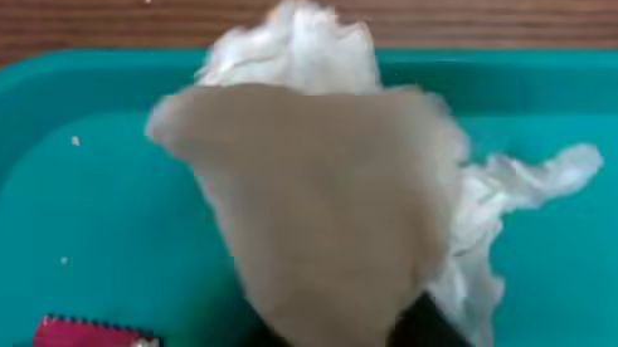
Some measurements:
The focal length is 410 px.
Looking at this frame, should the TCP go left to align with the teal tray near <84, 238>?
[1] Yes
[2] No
1
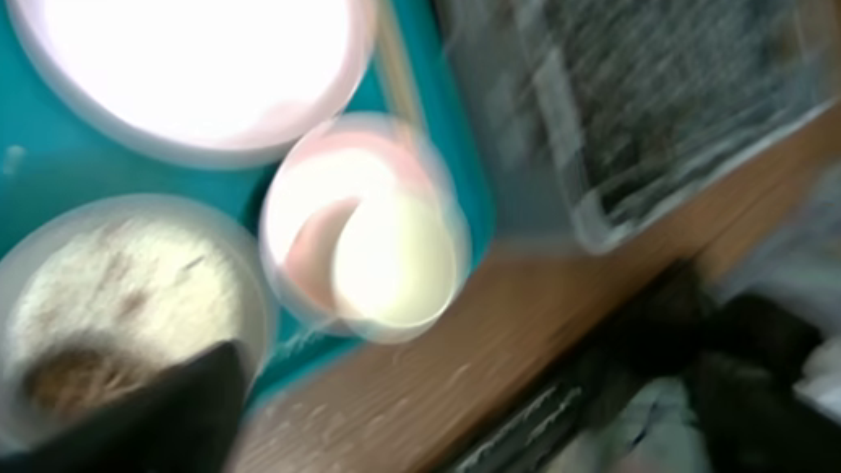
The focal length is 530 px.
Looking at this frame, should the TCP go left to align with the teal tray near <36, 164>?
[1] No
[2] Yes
2
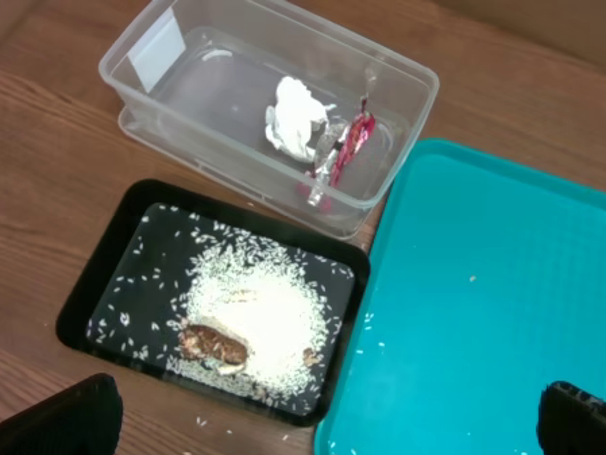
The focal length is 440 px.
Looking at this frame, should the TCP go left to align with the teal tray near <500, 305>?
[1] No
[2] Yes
1
